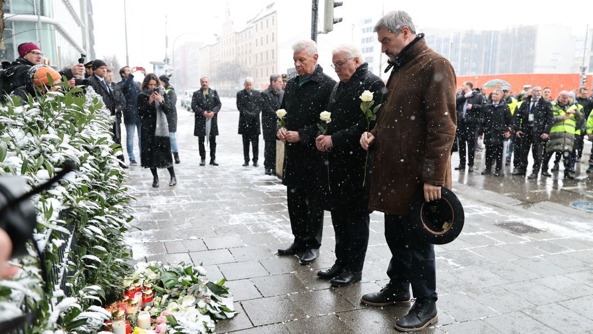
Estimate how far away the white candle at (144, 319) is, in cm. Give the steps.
Opposite edges: (144, 311), (144, 329)
Real size ≈ 12.0 cm
Size in pixels = 329 − 311 = 18 px
Focal length ≈ 450 px
Distance from the camera = focal length × real size / size in pixels = 450 × 12.0 / 18 = 300.0 cm
